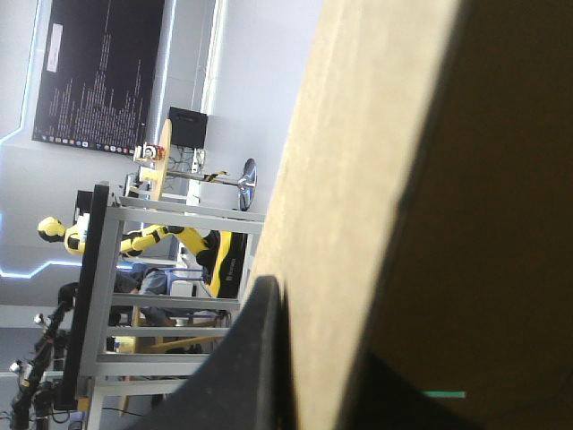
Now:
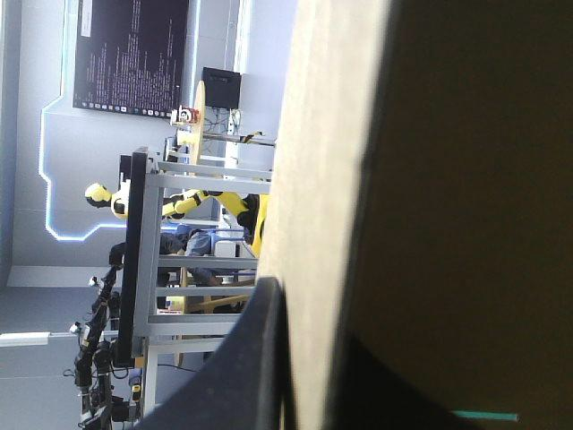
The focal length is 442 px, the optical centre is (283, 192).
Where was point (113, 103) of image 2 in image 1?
[74, 138]
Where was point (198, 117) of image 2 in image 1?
[162, 154]
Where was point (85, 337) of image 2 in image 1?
[26, 376]
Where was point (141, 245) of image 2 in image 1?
[95, 280]
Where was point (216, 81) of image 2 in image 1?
[182, 120]
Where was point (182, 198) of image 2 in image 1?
[140, 235]
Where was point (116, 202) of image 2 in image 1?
[71, 237]
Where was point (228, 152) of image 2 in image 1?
[191, 191]
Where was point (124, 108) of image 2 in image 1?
[85, 143]
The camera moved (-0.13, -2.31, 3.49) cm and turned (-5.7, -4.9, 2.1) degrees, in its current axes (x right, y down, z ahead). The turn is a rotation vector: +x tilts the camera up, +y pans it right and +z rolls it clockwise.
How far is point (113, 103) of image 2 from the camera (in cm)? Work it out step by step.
Match in image 1: (74, 138)
Lens distortion: small
With the camera's turn undone = (74, 138) rotated by (5.7, 4.9, -2.1) degrees = (113, 102)
Disparity in y = 102 - 103 = -1 px, too small to triangulate
Depth by eye ≈ 496.4 cm
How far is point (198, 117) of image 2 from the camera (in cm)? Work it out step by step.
Match in image 1: (162, 154)
Lens distortion: small
With the camera's turn undone = (162, 154) rotated by (5.7, 4.9, -2.1) degrees = (198, 114)
Disparity in y = 114 - 117 = -3 px, too small to triangulate
Depth by eye ≈ 385.0 cm
